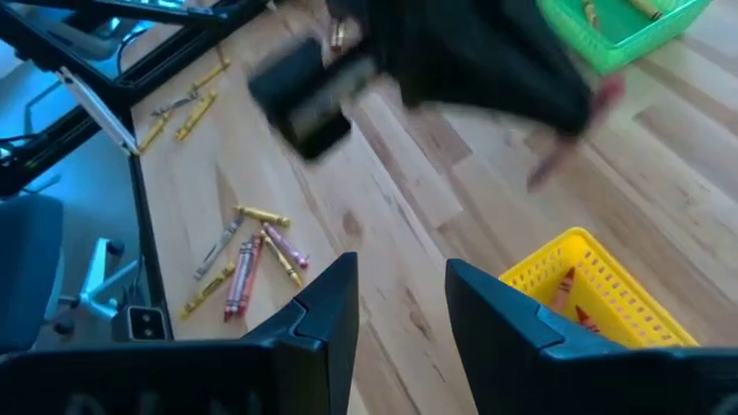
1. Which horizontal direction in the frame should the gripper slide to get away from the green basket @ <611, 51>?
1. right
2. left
2.
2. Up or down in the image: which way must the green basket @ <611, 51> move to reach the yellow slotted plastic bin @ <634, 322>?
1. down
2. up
1.
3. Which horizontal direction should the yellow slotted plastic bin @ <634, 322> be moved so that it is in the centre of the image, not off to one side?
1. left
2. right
1.
